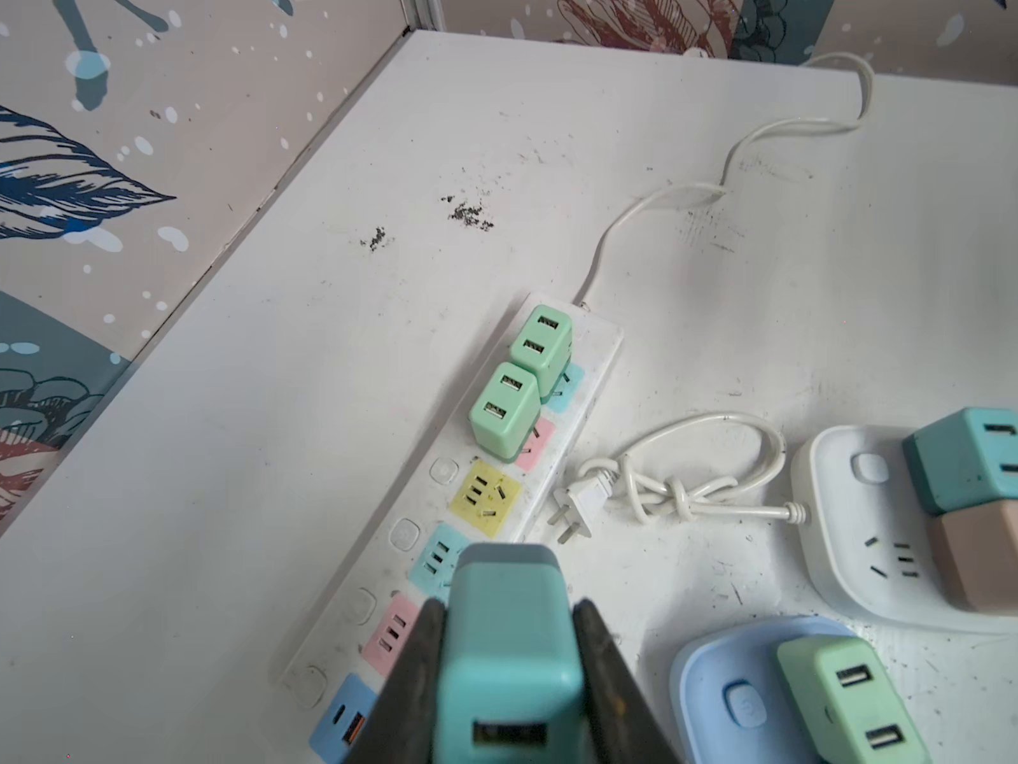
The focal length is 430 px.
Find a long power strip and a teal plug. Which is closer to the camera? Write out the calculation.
Long power strip: pixel (402, 568), depth ≈ 24.9 cm
Teal plug: pixel (512, 664), depth ≈ 6.9 cm
Compare the depths: 6.9 < 24.9
Closer: teal plug
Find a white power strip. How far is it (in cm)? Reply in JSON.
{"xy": [873, 568], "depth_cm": 22.0}
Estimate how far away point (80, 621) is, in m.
0.289
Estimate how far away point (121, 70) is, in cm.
35.7
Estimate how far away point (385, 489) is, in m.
0.303
